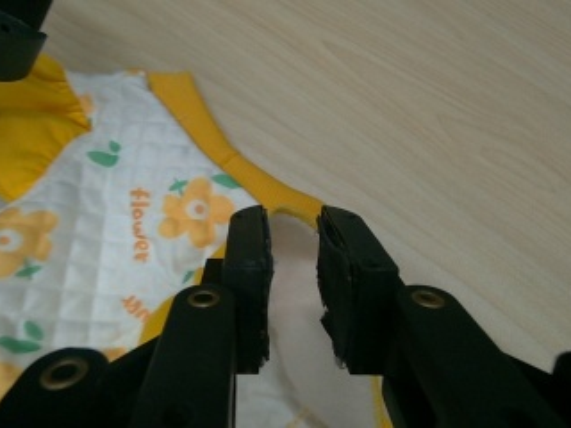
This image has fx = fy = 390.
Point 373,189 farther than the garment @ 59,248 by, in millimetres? 41 millimeters
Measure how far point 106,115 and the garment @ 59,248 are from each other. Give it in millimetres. 66 millimeters
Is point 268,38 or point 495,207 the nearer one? point 495,207
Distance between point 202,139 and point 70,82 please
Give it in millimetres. 69 millimeters
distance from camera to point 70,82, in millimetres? 174 millimeters
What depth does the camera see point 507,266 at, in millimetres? 174 millimeters
